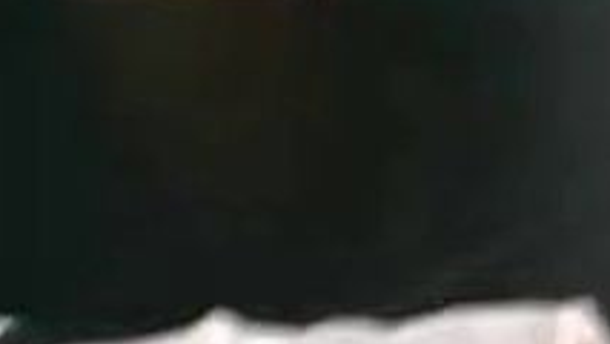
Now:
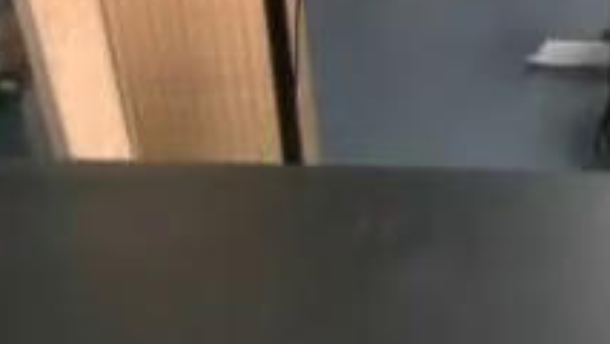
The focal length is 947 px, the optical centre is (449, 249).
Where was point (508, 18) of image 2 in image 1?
out of view
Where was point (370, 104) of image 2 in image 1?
out of view
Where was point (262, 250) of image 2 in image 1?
[252, 66]
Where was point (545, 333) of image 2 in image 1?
[507, 134]
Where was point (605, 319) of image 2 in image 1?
[564, 117]
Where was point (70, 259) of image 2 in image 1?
[78, 85]
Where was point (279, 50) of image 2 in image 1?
out of view
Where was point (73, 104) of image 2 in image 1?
out of view
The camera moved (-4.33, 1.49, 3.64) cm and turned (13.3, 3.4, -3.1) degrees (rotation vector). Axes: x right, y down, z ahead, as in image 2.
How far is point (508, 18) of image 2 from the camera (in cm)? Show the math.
Match in image 1: out of view, so can't triangulate
Depth by eye ≈ 425.5 cm
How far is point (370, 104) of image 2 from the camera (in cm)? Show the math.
Match in image 1: out of view, so can't triangulate
Depth by eye ≈ 324.8 cm
